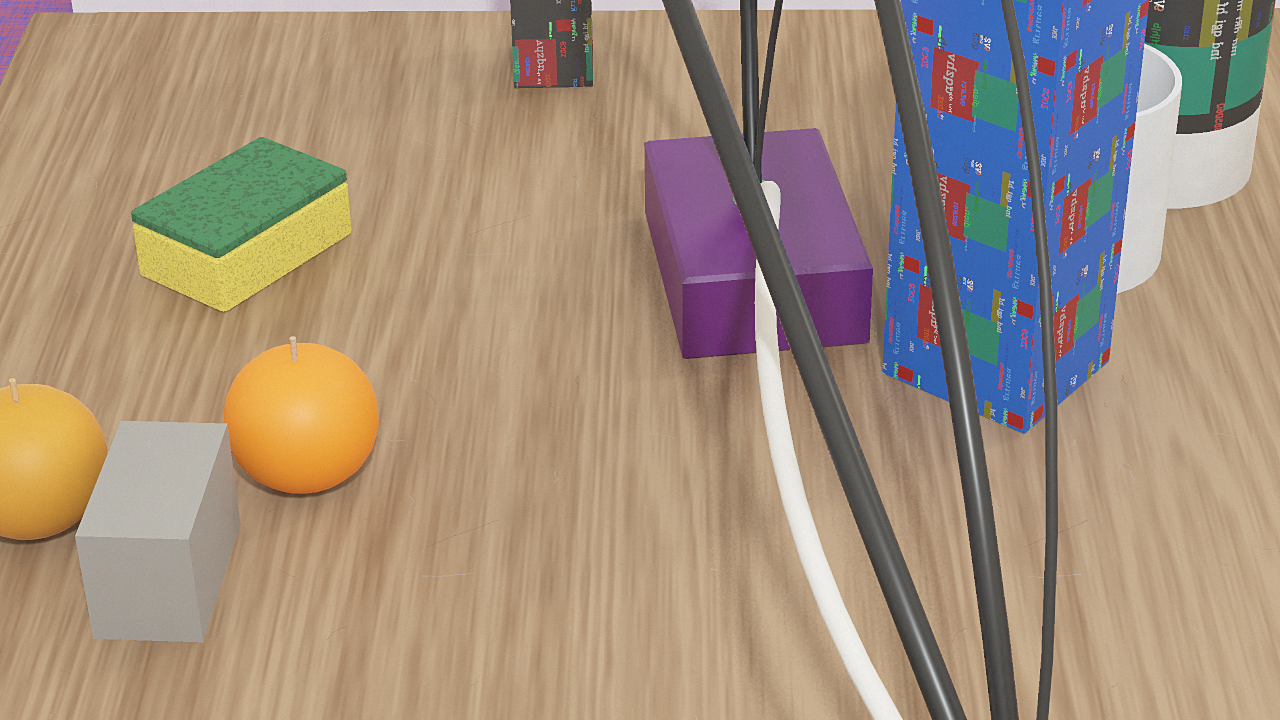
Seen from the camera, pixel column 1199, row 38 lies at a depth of 1140 mm.
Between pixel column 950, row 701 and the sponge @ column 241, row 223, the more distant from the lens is the sponge @ column 241, row 223.
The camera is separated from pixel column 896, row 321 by 1061 mm.
